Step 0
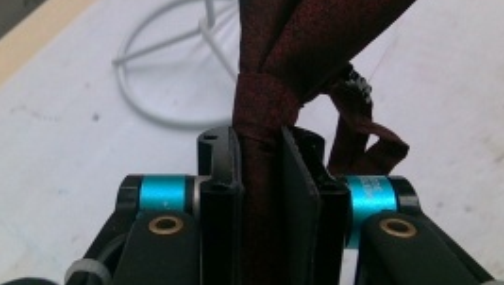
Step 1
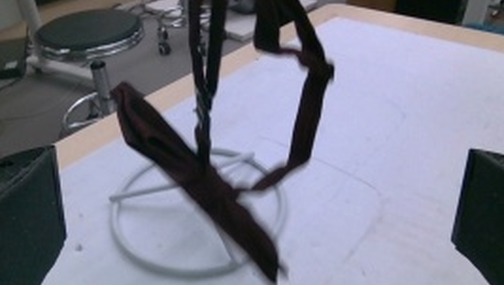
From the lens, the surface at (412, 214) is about 31.5 cm away.
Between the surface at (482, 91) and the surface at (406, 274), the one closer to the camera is the surface at (406, 274).
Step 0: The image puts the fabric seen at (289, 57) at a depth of 9.5 cm.
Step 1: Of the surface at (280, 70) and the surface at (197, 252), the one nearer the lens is the surface at (197, 252).
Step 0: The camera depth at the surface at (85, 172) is 26.2 cm.
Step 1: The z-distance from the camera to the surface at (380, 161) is 36.5 cm.
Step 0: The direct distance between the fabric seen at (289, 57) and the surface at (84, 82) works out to 25.1 cm.
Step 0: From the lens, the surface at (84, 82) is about 30.3 cm away.
